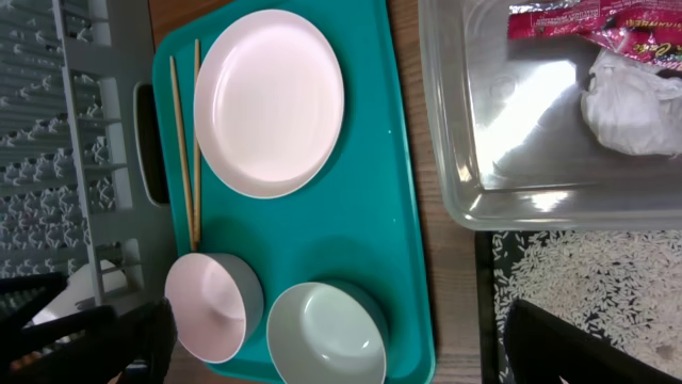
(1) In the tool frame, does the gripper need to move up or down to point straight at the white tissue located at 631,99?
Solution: In the gripper's own frame, pointing straight at the white tissue located at 631,99 requires the gripper to move up.
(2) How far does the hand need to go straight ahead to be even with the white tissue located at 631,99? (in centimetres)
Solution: 14.3 centimetres in the pointing direction.
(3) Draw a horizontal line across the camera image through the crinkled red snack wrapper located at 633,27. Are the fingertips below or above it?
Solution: In the camera image, the fingertips are below the crinkled red snack wrapper located at 633,27.
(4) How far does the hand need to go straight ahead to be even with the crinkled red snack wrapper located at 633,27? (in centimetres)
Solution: 15.7 centimetres in the pointing direction.
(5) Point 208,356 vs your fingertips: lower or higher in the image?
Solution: In the image, point 208,356 appears lower than the fingertips.
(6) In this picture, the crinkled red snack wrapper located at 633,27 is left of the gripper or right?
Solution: Right for the crinkled red snack wrapper located at 633,27.
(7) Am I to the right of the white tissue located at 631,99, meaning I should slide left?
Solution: Nope
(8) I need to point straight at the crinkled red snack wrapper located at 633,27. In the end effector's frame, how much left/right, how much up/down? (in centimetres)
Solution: The sideways and vertical offset from the gripper's axis to the crinkled red snack wrapper located at 633,27 is 17.6 centimetres to the right and 7.5 centimetres up.
